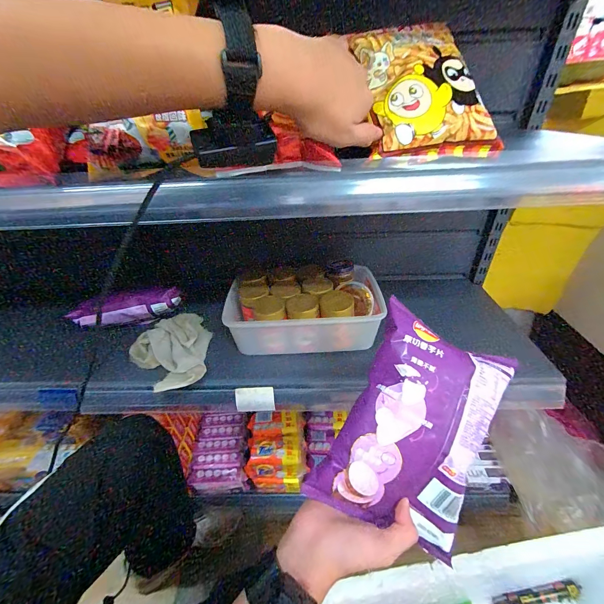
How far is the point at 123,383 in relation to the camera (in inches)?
22.04

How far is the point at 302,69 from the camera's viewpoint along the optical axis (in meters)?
0.227

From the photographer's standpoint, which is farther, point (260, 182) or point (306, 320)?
point (306, 320)

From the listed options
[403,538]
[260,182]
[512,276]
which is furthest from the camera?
[512,276]

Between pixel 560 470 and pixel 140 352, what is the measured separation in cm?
100.7

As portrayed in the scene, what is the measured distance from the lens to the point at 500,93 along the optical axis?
0.595 meters

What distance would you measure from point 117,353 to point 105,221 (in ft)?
1.270

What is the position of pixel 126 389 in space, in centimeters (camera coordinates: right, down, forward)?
(-33.1, 16.5, 55.4)

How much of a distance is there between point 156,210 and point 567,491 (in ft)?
3.403

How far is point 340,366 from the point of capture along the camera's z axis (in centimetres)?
55.3

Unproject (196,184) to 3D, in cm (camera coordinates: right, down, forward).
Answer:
(-11.9, -13.3, 33.3)

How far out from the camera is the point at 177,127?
0.305 m

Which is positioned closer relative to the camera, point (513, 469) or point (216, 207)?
point (216, 207)

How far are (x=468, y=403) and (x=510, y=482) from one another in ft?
1.752

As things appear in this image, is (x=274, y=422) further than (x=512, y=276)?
No

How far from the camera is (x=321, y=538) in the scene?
0.895ft

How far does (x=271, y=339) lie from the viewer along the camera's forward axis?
573mm

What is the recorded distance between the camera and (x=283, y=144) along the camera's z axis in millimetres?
321

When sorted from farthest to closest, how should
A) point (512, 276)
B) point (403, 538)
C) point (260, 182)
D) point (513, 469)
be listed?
point (512, 276) > point (513, 469) > point (260, 182) > point (403, 538)

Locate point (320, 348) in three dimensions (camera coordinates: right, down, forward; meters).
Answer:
(0.037, 0.094, 0.595)

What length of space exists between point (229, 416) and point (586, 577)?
0.852m

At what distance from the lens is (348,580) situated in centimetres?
46.9

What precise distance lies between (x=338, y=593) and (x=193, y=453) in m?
0.426
